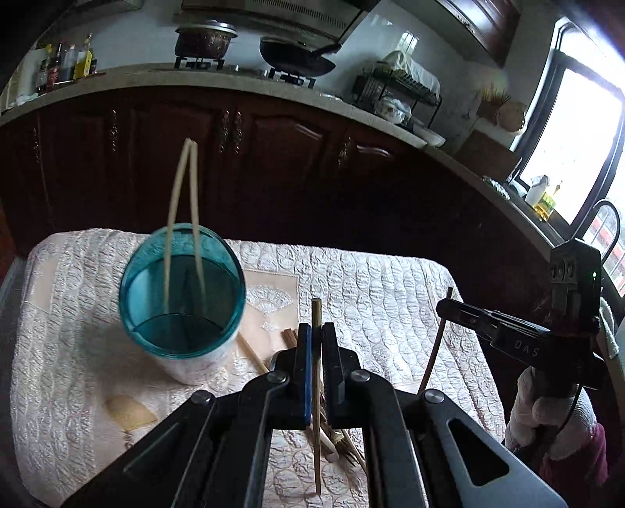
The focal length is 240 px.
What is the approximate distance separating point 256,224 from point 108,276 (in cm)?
76.0

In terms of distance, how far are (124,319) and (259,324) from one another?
0.643 ft

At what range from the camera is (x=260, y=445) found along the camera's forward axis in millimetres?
49

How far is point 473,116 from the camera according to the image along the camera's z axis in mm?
1067

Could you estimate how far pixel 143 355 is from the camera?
8.98 inches

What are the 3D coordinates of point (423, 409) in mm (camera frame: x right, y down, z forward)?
(35, 44, 60)

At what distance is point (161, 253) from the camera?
20.7cm

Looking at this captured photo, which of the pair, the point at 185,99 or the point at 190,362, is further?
the point at 185,99

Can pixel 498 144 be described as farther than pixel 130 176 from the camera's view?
Yes

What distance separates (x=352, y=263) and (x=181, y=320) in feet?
0.981

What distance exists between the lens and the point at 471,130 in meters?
1.104

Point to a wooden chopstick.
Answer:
(316, 410)

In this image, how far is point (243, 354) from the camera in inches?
11.29

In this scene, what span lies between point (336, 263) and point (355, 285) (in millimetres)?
52

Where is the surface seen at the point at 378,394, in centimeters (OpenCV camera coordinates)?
(2.1, 4.0, 6.6)

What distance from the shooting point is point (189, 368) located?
0.576ft

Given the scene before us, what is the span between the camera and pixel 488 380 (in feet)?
1.155

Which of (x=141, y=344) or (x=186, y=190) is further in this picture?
(x=186, y=190)
